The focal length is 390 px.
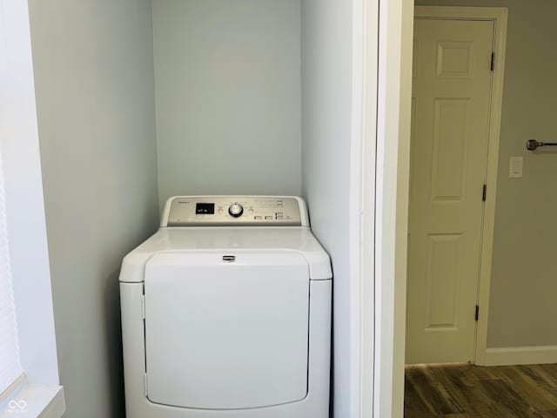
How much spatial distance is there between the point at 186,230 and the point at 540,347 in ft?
7.41

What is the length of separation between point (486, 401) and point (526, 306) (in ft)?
2.21

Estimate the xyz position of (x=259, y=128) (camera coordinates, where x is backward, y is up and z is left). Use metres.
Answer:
(-2.08, 0.42, 0.10)

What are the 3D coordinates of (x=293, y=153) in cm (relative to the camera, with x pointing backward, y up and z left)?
(-211, 30, -8)

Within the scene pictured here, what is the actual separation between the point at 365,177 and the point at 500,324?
6.55ft

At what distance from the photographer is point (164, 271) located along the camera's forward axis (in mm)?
1224

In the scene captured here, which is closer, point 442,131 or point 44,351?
point 44,351

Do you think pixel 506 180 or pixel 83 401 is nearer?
pixel 83 401

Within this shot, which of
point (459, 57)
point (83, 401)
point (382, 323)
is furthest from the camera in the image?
point (459, 57)

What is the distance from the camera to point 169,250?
1.31m

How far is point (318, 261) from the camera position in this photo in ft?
4.10

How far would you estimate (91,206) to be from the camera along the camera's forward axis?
4.01ft

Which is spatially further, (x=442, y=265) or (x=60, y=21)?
(x=442, y=265)

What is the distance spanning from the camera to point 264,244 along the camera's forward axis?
1398 mm

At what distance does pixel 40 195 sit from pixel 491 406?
88.0 inches

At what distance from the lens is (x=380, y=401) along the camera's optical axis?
0.98m

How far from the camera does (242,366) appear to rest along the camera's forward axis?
1239 millimetres

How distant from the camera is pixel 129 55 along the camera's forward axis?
1610mm

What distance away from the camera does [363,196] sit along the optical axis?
3.13 ft

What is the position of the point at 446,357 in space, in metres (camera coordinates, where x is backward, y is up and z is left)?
(-2.40, -0.90, -1.02)

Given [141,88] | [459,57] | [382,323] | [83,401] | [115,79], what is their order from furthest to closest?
[459,57]
[141,88]
[115,79]
[83,401]
[382,323]

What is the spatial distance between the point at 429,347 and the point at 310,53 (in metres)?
1.83

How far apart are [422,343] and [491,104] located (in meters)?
1.44
